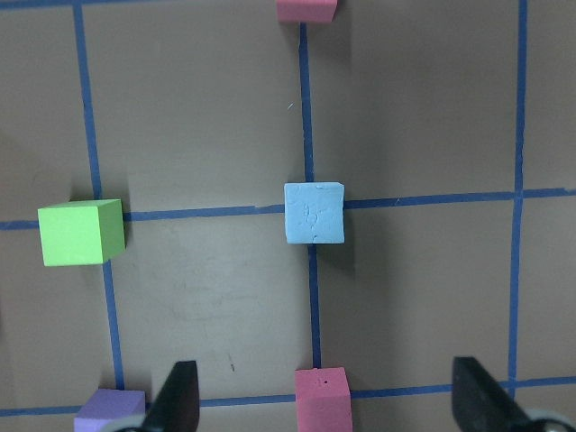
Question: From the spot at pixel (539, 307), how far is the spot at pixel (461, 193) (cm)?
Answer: 17.1

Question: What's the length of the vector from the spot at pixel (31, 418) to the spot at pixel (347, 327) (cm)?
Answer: 40.9

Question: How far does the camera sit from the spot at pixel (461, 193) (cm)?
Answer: 48.0

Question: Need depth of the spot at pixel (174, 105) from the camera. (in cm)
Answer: 46.3

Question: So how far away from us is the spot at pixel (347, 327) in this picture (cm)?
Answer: 50.3

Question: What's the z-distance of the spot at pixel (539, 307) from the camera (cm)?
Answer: 50.0

